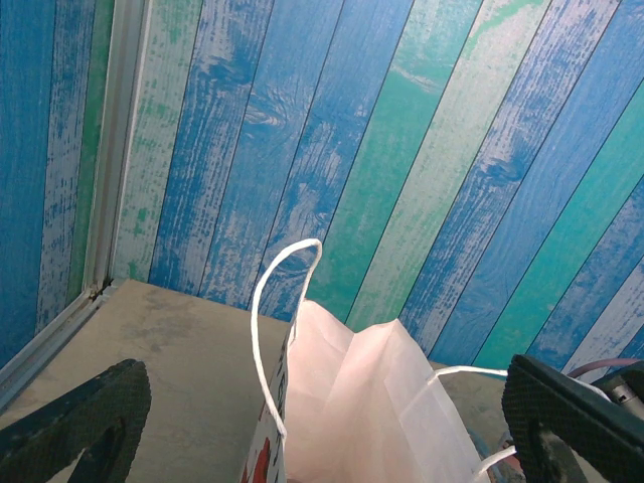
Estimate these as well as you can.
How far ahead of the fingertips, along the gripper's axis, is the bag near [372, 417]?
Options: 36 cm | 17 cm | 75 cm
17 cm
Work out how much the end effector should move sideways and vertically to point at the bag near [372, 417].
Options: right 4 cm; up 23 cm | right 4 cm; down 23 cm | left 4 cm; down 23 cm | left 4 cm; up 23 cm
right 4 cm; down 23 cm
